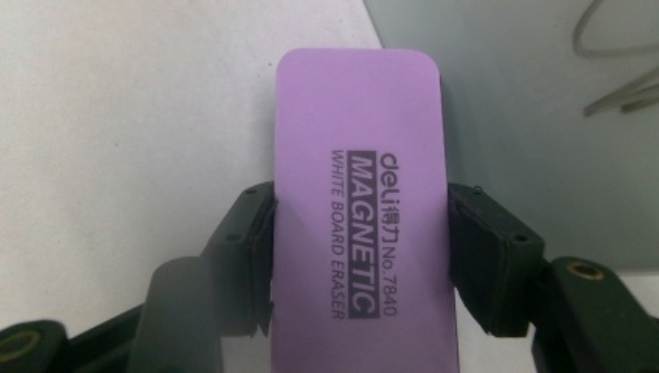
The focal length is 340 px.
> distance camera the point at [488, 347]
About 0.119 meters.
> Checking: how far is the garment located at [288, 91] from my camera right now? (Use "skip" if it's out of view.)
skip
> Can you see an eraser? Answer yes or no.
Yes.
